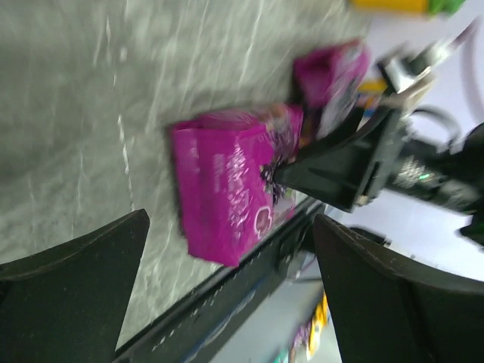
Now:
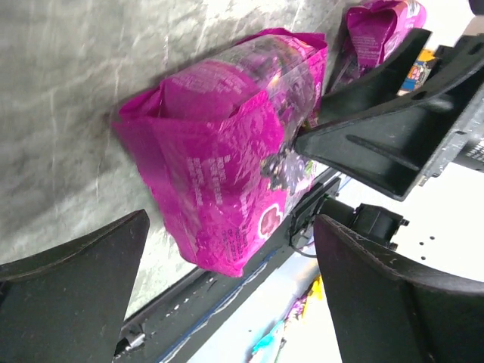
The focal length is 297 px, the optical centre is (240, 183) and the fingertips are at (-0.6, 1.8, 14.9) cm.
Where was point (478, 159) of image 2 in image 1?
[403, 187]
